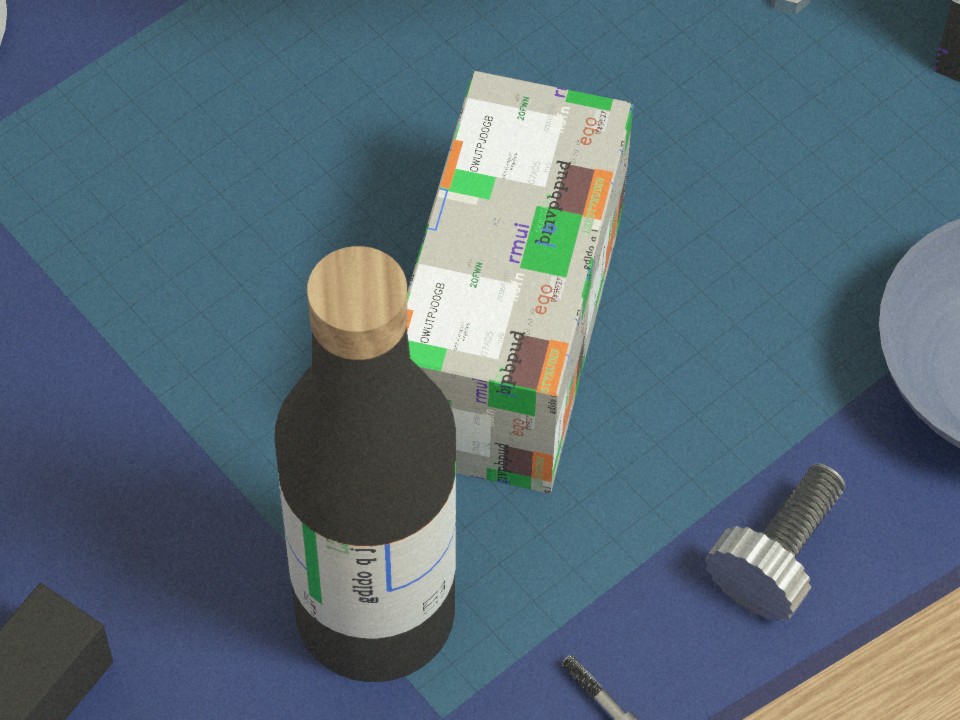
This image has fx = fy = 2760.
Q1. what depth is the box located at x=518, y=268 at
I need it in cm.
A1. 101.1 cm

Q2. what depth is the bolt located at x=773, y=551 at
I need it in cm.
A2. 100.1 cm

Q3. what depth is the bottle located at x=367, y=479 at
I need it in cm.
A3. 88.4 cm

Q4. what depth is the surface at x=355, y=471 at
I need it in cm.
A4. 88.2 cm

